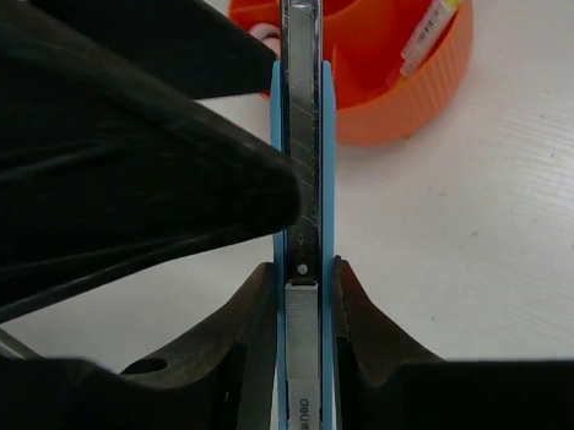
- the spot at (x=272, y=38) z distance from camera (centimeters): 31.7
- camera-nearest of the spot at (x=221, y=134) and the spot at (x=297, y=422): spot at (x=221, y=134)
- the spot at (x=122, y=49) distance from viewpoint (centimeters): 16.2
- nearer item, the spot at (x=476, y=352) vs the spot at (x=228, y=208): spot at (x=228, y=208)
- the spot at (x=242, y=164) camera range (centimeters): 9.0
